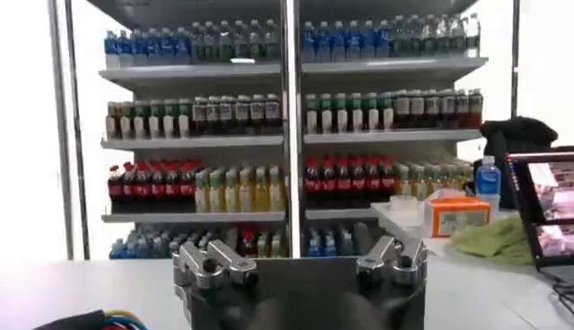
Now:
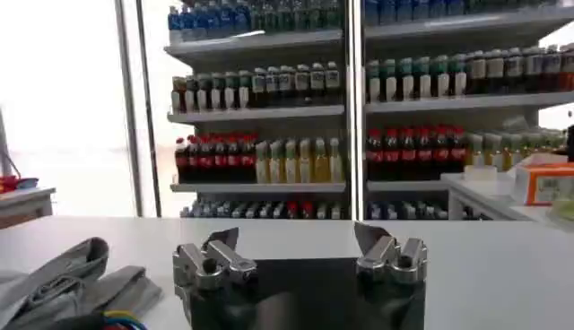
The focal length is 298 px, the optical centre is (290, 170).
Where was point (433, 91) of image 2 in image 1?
[365, 124]
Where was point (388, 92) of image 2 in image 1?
[324, 124]
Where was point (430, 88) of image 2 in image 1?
[362, 122]
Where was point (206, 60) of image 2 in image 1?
[146, 86]
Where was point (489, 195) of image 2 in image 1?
[404, 226]
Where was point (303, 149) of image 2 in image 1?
[243, 178]
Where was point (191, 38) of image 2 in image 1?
[129, 63]
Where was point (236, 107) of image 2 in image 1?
[175, 134]
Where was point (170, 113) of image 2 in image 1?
[105, 139]
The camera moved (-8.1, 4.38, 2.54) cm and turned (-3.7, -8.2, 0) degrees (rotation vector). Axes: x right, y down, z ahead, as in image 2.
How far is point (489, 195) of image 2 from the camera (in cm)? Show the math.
Match in image 1: (404, 226)
Lens distortion: small
Without the rotation = (404, 226) rotated by (3.7, 8.2, 0) degrees = (455, 209)
Shift in x = 455 - 489 = -34 px
Pixels from centre = 455 - 290 = 165 px
Depth = (focal length × move right - pixels from centre × move ahead) / shift = (298 × (-8.1) - 165 × 2.54) / (-34) = (-2413.8 - 419.1) / (-34) = -2832.9 / (-34) = 83.3 cm
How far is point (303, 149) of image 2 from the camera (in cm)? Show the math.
Match in image 1: (243, 178)
Lens distortion: small
Without the rotation = (243, 178) rotated by (3.7, 8.2, 0) degrees = (286, 159)
Shift in x = 286 - 303 = -17 px
Pixels from centre = 286 - 290 = -4 px
Depth = (focal length × move right - pixels from centre × move ahead) / shift = (298 × (-8.1) - (-4) × 2.54) / (-17) = (-2413.8 - (-10.16)) / (-17) = -2403.64 / (-17) = 141.4 cm
